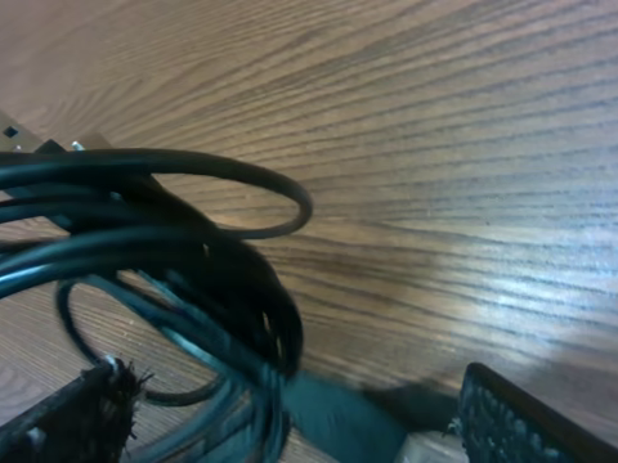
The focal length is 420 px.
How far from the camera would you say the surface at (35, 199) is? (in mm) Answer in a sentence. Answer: In camera coordinates, the surface at (35, 199) has a depth of 89 millimeters.
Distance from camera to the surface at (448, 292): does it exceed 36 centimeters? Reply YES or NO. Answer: NO
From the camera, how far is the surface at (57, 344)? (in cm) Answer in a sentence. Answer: The surface at (57, 344) sits 36.4 centimeters from the camera.
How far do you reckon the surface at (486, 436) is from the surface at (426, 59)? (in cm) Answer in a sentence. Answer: The surface at (426, 59) lies at a distance from the surface at (486, 436) of about 18.4 centimeters.
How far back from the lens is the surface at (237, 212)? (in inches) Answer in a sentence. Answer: Relative to the camera, the surface at (237, 212) sits at a depth of 10.5 inches.
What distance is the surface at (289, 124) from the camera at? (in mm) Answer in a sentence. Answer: The distance between the lens and the surface at (289, 124) is 257 millimeters.
